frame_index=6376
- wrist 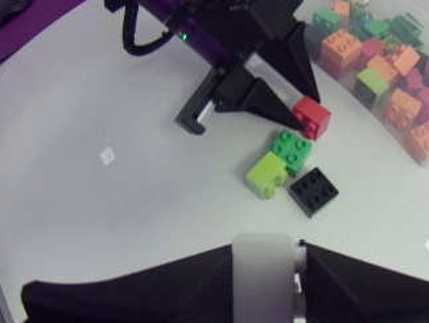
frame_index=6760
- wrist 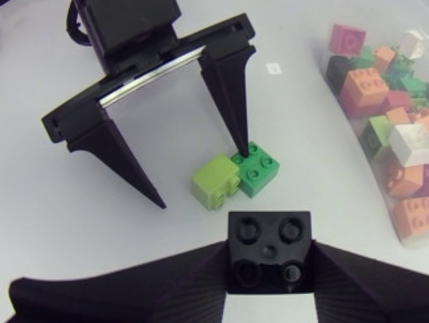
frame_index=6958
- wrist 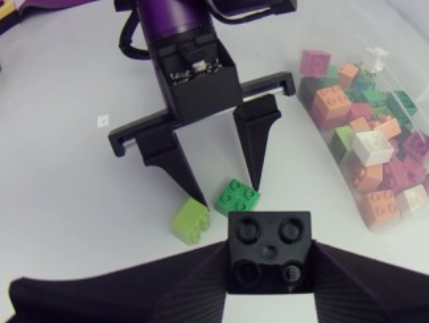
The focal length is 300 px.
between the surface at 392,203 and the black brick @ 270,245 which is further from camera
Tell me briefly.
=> It's the surface at 392,203.
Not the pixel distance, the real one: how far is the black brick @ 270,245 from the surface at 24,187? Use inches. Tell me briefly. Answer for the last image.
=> About 12.8 inches, straight-line.
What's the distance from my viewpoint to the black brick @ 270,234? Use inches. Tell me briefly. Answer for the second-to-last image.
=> The depth is 4.0 inches.
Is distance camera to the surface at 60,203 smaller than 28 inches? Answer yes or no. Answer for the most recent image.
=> Yes
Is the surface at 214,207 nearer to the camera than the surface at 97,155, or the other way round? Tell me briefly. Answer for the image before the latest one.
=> Going with the surface at 97,155.
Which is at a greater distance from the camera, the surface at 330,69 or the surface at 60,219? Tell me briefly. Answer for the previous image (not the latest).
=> That's the surface at 330,69.
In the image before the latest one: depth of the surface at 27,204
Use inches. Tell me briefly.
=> 9.4 inches.
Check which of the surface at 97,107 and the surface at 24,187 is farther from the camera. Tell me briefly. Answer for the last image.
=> The surface at 97,107 is further.
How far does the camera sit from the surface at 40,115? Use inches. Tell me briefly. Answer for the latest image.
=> Around 14.5 inches.
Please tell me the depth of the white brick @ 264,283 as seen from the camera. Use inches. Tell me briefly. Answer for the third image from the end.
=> 3.5 inches from the camera.
